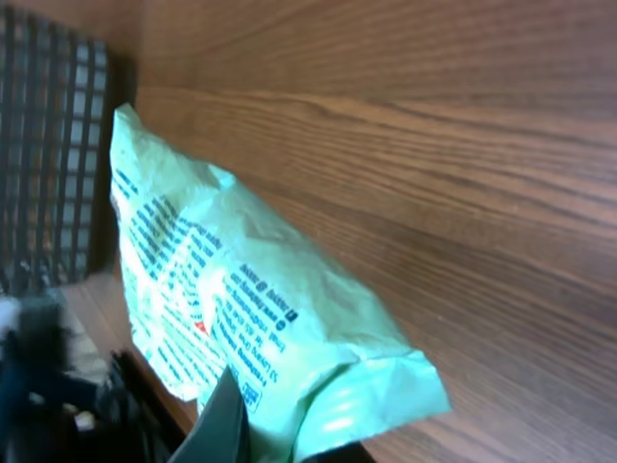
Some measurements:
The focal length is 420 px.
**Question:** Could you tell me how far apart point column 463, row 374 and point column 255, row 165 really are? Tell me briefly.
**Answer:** roughly 0.230 metres

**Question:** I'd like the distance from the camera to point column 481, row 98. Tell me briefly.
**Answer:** Its depth is about 0.226 metres.

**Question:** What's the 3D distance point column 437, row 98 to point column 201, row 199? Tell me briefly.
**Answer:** It's about 0.184 metres.

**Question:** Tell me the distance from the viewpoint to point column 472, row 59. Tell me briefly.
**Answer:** Looks like 0.230 metres.

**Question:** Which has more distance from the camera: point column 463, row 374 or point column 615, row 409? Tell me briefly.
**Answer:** That would be point column 463, row 374.

